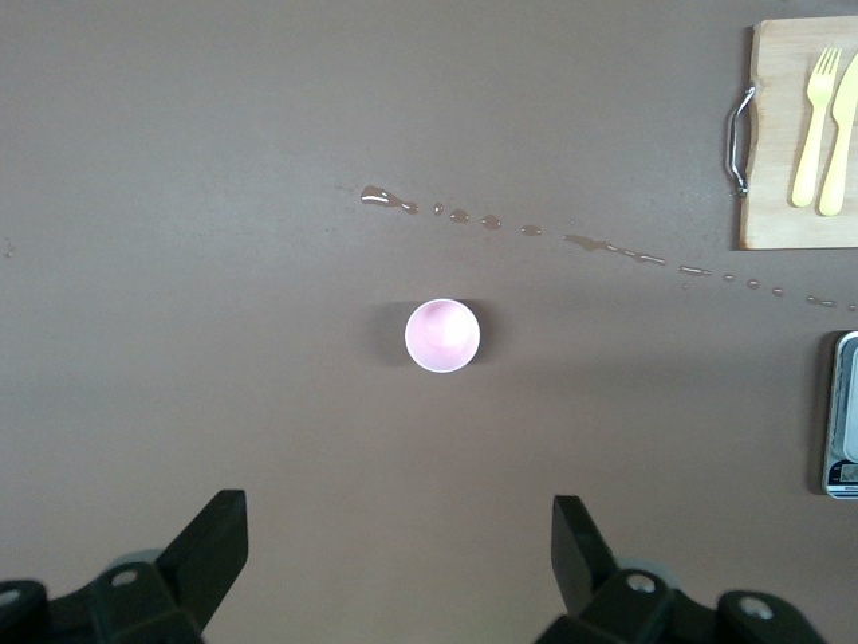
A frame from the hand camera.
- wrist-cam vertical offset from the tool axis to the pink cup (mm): 18 up
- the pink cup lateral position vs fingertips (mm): 21 right
